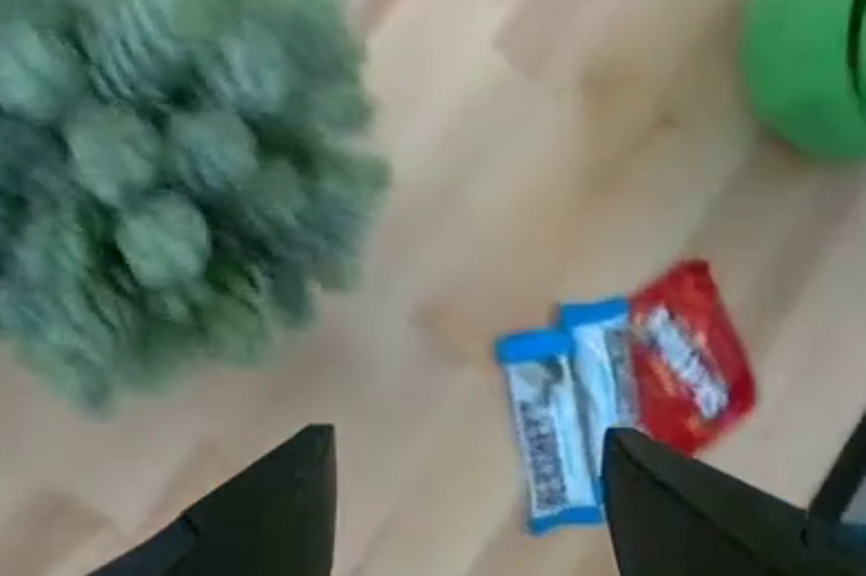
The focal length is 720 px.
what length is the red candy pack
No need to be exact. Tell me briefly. About 8 cm, I think.
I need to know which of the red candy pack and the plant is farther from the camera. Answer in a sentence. That would be the red candy pack.
